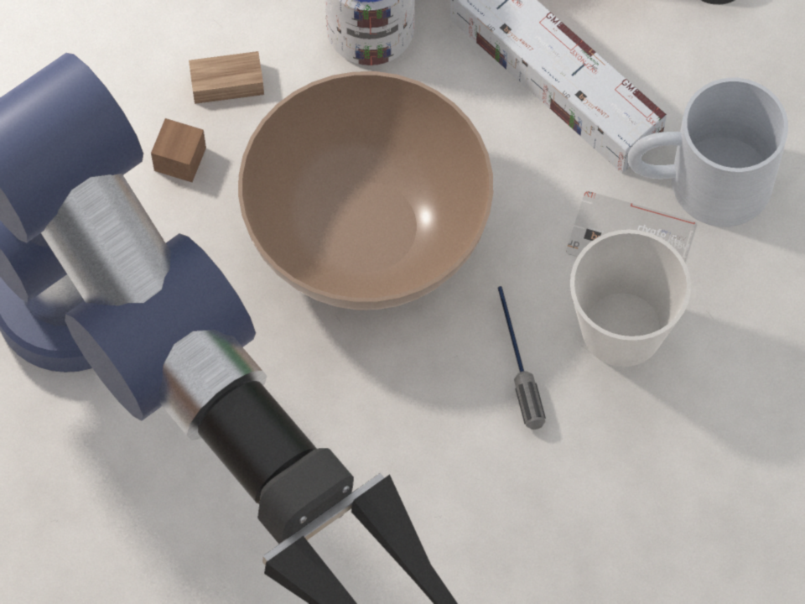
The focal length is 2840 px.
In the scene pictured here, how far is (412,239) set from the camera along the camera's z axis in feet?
6.904

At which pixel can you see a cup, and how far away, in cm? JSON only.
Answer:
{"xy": [628, 294], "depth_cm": 208.6}

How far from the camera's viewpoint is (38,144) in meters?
1.754

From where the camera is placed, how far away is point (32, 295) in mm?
1928

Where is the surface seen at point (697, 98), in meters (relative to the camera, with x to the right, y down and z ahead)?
(0.213, -0.147, 2.054)

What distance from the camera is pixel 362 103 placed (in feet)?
6.901

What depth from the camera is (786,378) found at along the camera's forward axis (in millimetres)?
2064

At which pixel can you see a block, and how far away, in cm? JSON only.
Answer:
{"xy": [179, 150], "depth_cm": 210.4}

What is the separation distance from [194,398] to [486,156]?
368mm

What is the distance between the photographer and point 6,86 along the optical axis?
2.159 m

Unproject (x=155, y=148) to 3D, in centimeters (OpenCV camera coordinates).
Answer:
(-18.3, -11.3, 210.4)

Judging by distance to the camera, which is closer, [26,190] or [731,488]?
[26,190]

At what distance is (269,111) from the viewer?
2.066 metres

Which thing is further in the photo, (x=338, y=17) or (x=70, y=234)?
(x=338, y=17)

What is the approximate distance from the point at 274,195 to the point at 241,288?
73mm

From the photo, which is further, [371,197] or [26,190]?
[371,197]

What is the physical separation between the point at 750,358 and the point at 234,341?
0.446 meters

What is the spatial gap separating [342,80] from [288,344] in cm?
19.7

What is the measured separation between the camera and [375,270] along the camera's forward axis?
209.4cm
